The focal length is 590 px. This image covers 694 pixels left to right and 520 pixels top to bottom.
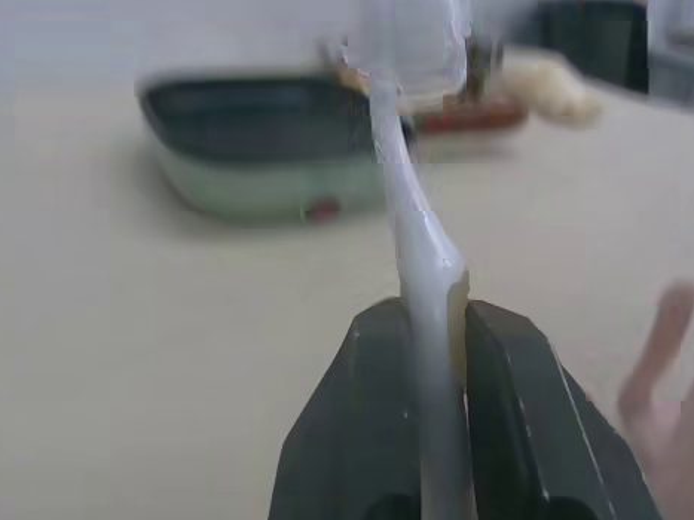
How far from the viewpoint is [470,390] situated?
77mm

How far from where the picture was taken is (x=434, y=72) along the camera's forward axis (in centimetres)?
12.4

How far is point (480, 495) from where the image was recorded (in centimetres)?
6.9

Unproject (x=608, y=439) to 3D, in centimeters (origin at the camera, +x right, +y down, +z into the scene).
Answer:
(2.8, 2.0, 6.1)

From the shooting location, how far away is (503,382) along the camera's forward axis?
0.219ft

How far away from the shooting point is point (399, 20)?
12.5 centimetres

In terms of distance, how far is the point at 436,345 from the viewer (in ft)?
0.280

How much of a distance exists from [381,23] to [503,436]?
0.306ft

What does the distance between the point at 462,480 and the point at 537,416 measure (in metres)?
0.023

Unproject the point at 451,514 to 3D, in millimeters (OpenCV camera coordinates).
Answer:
(14, 36, 79)

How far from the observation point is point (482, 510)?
2.68 inches

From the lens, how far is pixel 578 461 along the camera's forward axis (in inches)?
2.28

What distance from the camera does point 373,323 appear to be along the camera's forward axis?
78 mm

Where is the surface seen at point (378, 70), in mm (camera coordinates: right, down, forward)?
(7, -40, 124)
